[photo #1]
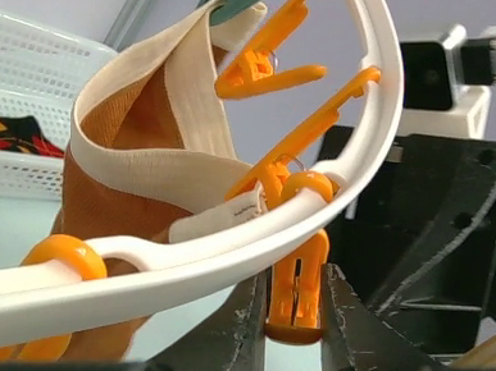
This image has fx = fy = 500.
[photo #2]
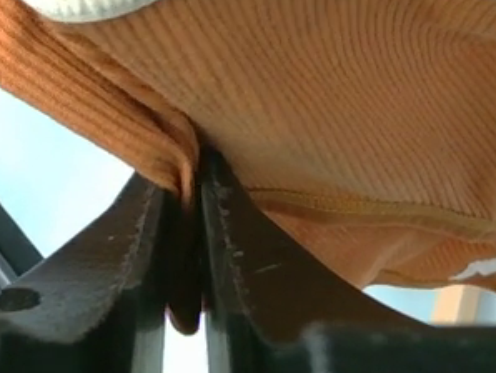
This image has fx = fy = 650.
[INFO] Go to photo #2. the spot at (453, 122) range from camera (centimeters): 15
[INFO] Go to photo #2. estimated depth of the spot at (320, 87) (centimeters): 13
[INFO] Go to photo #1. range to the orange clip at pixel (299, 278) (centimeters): 14
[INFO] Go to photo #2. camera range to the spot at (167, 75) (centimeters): 11
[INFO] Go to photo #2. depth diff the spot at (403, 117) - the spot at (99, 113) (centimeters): 3
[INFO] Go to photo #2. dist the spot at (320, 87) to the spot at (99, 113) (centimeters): 4
